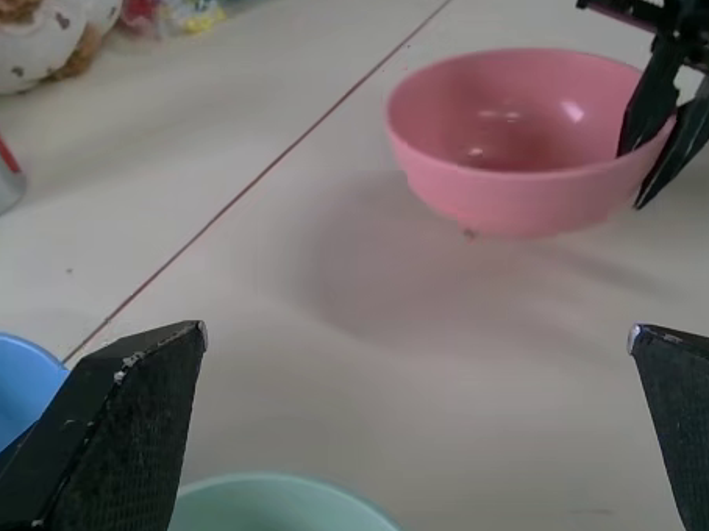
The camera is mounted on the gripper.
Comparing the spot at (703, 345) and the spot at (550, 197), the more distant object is the spot at (550, 197).
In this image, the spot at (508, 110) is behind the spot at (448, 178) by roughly 7.7 centimeters.
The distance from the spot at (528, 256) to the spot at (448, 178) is 7.5 centimeters.
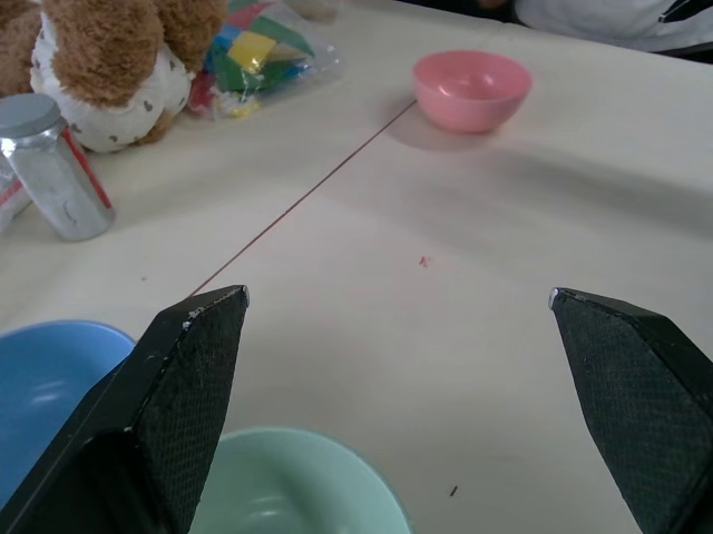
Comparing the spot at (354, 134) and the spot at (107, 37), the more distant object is the spot at (354, 134).
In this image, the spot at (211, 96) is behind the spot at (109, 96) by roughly 10.8 centimeters.
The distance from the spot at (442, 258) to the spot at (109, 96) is 28.4 centimeters.
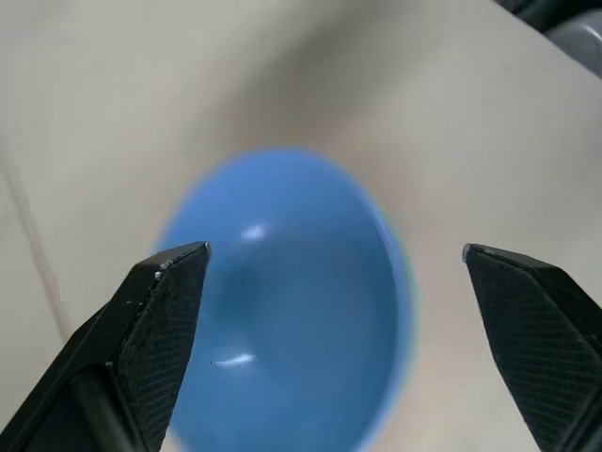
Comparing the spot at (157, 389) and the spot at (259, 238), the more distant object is the spot at (259, 238).
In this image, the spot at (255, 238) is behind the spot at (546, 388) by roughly 13.3 centimeters.
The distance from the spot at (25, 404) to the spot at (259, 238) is 15.1 centimeters.
